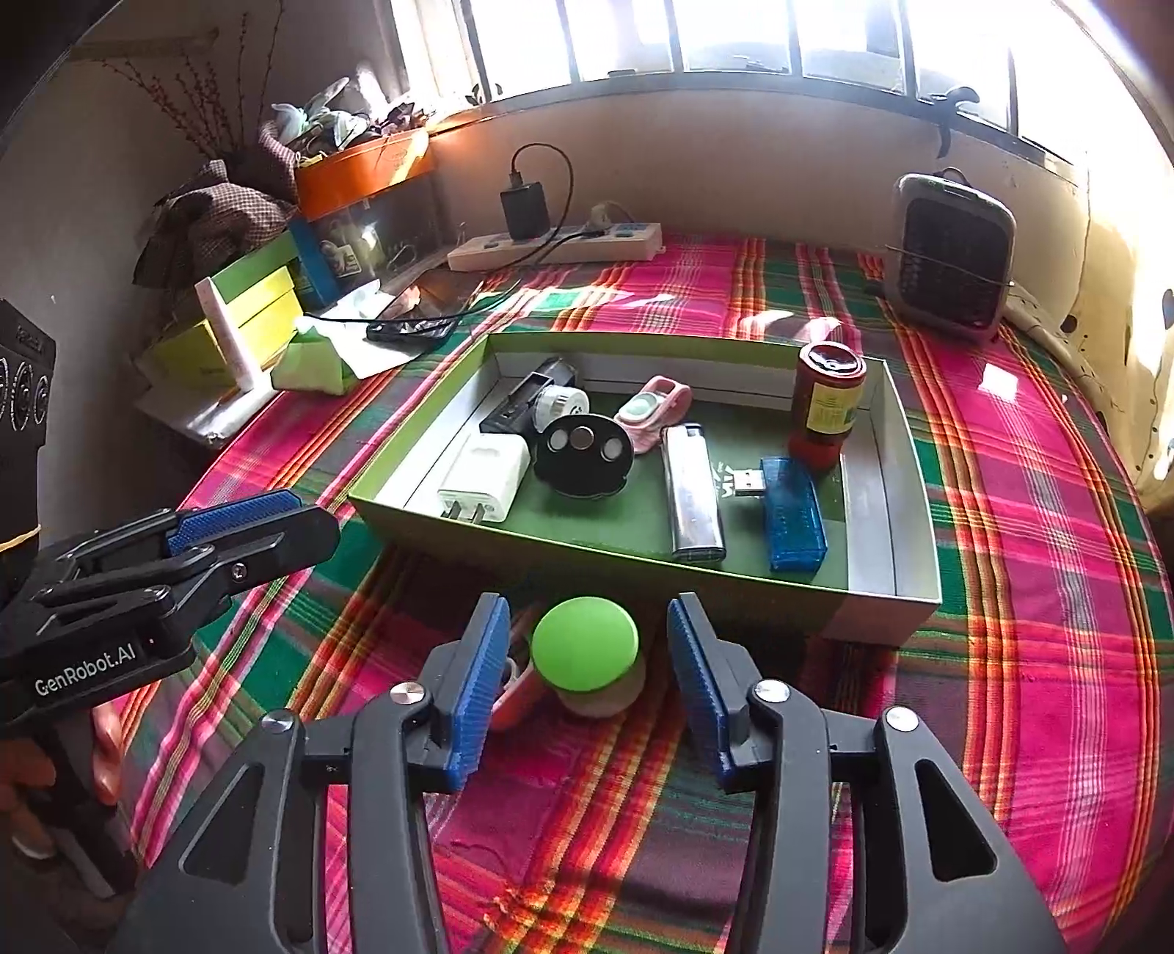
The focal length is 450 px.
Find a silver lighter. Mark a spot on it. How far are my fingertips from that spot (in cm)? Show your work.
Where the fingertips would meet: pixel (587, 616), depth ≈ 12.9 cm
Silver lighter: pixel (695, 518), depth ≈ 18.1 cm
Ahead = object depth - fingertip depth = 18.1 - 12.9 = 5.2 cm
Right of the fingertips ≈ 4.4 cm
Down from the fingertips ≈ -2.6 cm
Distance = sqrt(ahead^2 + right^2 + down^2) = sqrt(5.2^2 + 4.4^2 + (-2.6)^2) = 7.3 cm
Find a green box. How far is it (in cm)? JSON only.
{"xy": [882, 607], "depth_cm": 12.1}
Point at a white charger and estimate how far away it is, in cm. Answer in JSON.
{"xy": [478, 488], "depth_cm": 19.7}
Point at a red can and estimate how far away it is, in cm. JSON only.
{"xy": [829, 376], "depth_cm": 16.1}
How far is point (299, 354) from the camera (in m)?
0.31
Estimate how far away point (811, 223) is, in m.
0.42
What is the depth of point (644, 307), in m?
0.33
